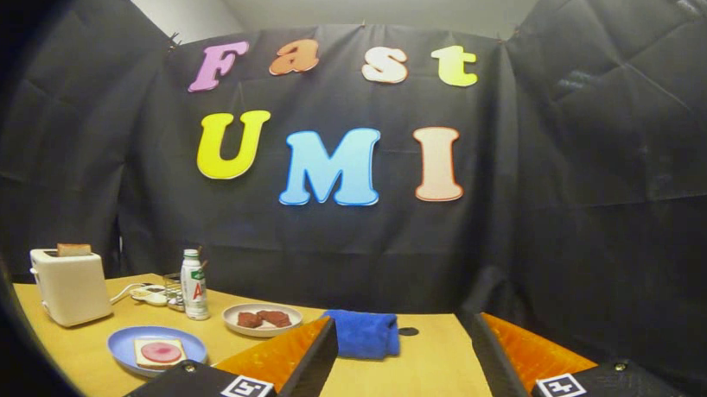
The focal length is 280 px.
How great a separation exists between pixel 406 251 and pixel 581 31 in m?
0.757

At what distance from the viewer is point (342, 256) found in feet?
2.188

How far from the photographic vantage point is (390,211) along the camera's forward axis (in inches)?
26.15

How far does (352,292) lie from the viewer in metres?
0.657

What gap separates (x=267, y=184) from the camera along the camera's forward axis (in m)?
0.706

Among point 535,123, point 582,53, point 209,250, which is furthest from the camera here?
point 209,250

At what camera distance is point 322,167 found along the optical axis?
69.8cm

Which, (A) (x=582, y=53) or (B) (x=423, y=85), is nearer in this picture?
(A) (x=582, y=53)

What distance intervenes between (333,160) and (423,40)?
44.6 cm

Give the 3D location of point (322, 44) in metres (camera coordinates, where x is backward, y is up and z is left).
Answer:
(-0.690, 0.497, 0.108)

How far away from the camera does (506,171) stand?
2.035 feet

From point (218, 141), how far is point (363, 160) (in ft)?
1.424

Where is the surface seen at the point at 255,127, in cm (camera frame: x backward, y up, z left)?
(-73.4, 22.4, 27.8)

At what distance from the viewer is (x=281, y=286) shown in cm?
67.1

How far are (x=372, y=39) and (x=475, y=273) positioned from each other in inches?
30.40

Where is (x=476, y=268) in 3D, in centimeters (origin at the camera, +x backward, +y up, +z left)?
(-65.7, -20.9, -31.1)

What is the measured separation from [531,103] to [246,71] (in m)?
0.816

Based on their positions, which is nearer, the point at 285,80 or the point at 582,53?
the point at 582,53

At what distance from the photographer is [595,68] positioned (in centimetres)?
37.2

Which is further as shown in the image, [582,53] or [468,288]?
[468,288]

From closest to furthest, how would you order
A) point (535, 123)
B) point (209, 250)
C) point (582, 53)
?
point (582, 53) < point (535, 123) < point (209, 250)

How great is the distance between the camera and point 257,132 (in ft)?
2.398

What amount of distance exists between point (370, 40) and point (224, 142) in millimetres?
517
